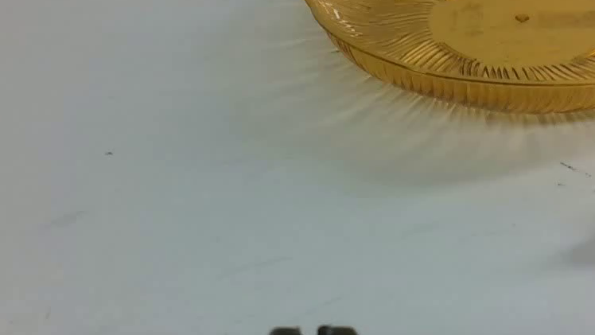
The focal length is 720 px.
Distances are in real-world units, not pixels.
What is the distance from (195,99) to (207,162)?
0.190 ft

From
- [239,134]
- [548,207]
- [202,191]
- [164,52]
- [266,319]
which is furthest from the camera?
[164,52]

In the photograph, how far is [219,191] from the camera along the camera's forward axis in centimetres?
33.9

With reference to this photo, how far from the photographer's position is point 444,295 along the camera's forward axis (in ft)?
0.909

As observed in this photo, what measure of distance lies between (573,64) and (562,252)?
5.13 inches

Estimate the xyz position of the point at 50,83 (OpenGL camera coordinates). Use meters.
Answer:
(-0.146, 0.049, -0.428)

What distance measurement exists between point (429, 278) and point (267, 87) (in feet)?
0.530

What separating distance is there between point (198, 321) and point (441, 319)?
0.309ft

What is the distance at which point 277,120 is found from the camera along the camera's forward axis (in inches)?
14.87

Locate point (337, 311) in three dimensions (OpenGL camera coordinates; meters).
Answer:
(0.016, -0.056, -0.277)

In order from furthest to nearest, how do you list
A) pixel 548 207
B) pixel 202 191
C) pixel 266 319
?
pixel 202 191, pixel 548 207, pixel 266 319

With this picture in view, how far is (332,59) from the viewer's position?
16.40 inches

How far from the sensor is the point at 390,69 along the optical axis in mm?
346

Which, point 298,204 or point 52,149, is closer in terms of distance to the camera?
point 298,204

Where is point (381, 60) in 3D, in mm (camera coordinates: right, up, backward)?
(40, 51, -344)

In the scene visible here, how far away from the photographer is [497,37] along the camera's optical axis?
40.4 centimetres

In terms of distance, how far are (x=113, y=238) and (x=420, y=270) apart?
137 mm

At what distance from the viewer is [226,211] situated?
328 millimetres

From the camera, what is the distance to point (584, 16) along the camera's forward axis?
16.18 inches

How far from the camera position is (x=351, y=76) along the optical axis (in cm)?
40.1

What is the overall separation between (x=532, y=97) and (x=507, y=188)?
0.136ft

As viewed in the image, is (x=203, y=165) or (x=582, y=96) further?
(x=203, y=165)

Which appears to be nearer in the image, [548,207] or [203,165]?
[548,207]
